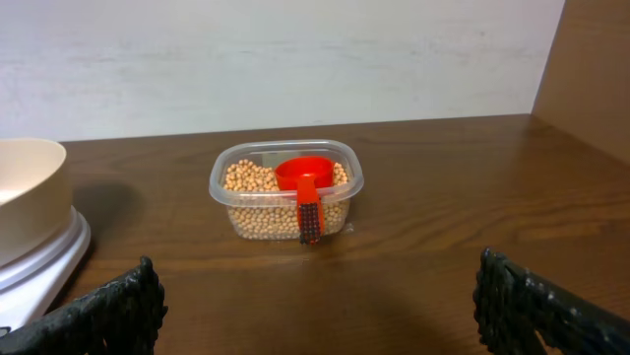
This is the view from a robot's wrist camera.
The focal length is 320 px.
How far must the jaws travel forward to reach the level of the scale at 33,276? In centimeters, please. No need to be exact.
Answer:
approximately 14 centimeters
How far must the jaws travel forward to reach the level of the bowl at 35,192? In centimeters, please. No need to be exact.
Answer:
approximately 16 centimeters
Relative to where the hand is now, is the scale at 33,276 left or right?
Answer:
left
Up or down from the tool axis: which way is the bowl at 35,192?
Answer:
down
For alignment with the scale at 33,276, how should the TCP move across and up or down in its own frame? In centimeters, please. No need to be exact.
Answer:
25 centimeters left, 13 centimeters down
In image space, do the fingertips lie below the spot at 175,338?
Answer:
nope
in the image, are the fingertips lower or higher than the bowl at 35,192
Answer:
lower
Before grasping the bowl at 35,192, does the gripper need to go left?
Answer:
yep
